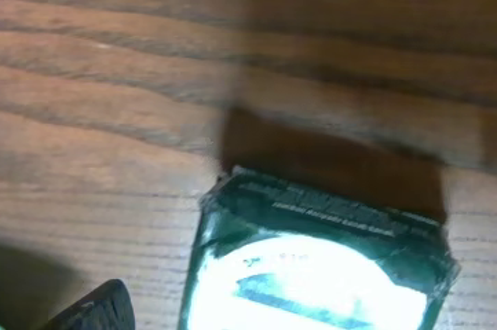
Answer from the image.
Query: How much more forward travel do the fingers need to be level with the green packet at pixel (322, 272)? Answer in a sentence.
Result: That'd be 0.011m.
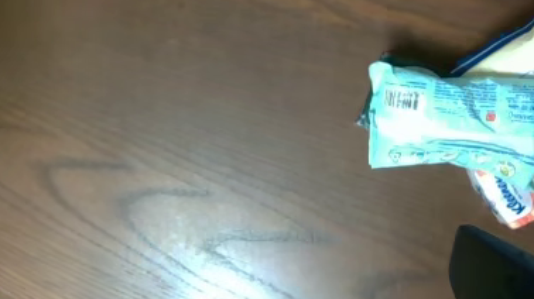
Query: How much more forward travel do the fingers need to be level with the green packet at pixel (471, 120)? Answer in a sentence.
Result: That'd be 0.206m.
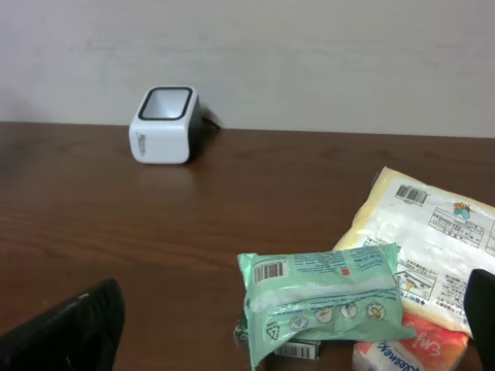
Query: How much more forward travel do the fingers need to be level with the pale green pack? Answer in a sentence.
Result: That'd be 0.105m.
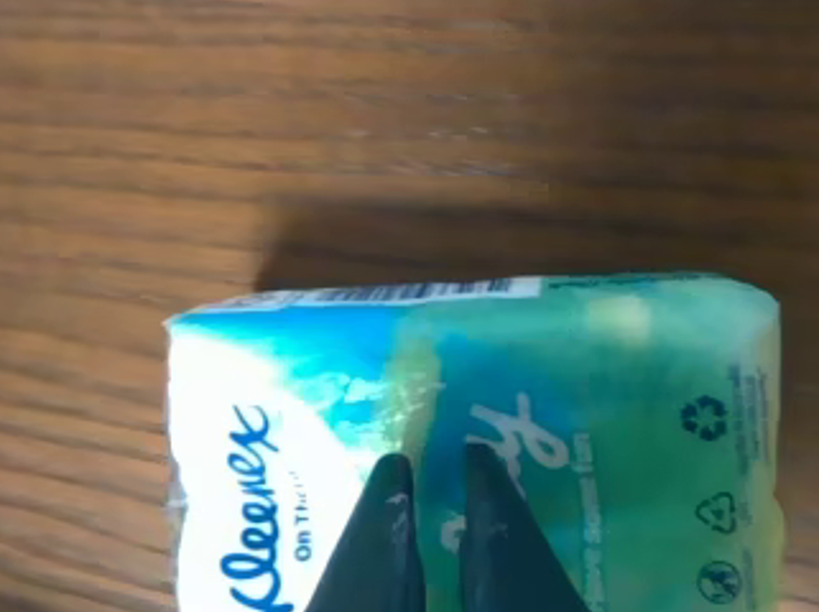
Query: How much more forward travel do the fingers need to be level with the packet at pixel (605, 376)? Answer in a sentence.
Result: That'd be 0.005m.
